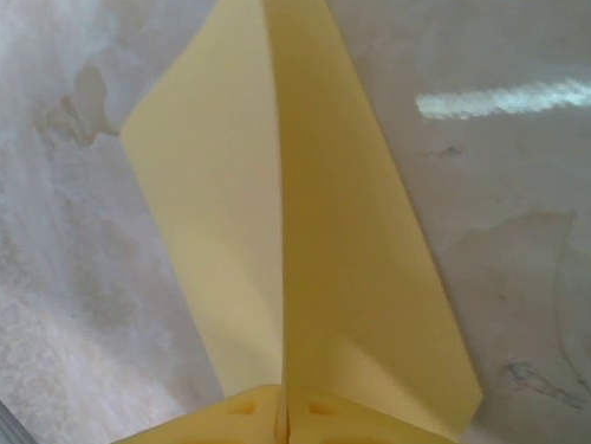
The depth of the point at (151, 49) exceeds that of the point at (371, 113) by 42 millimeters.
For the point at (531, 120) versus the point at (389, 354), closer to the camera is the point at (531, 120).
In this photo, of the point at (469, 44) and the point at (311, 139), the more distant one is the point at (311, 139).
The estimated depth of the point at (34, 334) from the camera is 310 millimeters.
